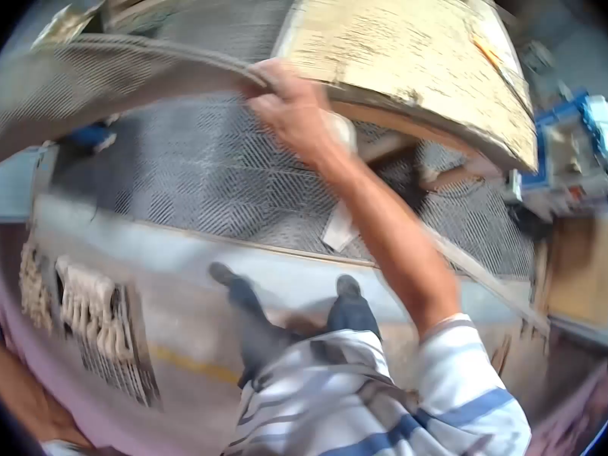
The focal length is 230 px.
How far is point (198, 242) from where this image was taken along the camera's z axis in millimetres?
1213

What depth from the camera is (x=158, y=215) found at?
48.80 inches

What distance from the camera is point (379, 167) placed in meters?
1.227

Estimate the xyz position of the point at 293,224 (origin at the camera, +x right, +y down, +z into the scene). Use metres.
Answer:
(-0.056, -0.018, 1.231)

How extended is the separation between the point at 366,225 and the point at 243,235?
107.3 cm

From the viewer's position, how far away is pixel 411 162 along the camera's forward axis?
3.944ft

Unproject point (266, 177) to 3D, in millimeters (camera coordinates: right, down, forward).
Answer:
(-202, -268, 1221)

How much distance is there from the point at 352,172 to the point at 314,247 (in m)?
1.021

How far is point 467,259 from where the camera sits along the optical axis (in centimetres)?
116.9

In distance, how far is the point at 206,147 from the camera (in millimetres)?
1232

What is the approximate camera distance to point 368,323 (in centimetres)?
60.3

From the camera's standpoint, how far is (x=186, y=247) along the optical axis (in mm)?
1201

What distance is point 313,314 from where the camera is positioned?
90.5 cm

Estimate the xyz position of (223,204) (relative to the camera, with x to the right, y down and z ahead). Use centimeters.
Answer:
(-44.2, -12.8, 122.8)

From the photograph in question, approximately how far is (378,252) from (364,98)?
0.393 meters
